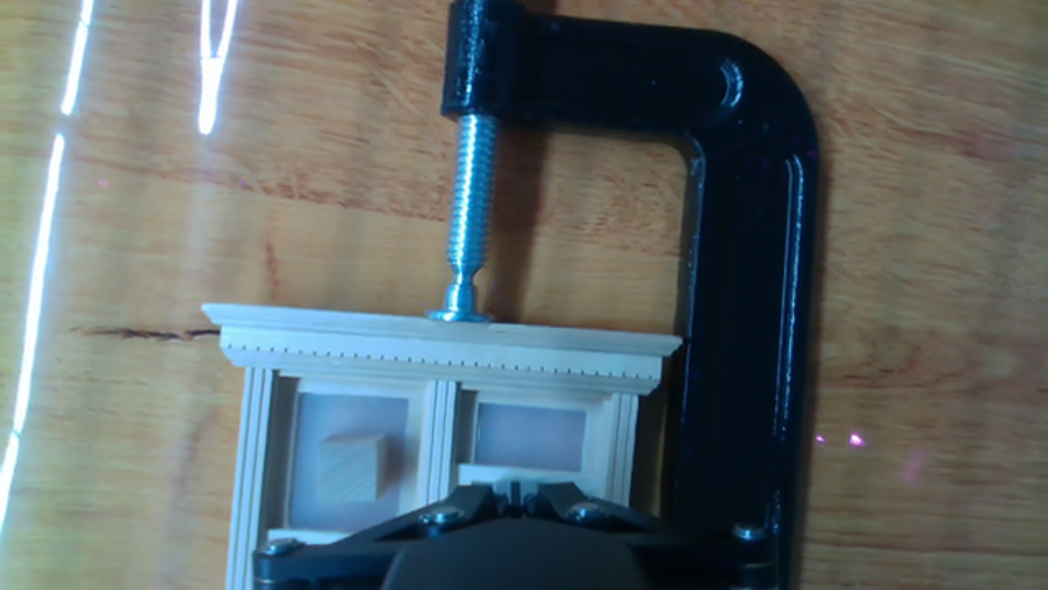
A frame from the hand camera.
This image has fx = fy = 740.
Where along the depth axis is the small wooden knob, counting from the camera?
The small wooden knob sits about 0.250 meters away.
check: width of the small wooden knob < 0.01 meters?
No
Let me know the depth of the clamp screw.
Looks like 0.250 meters.
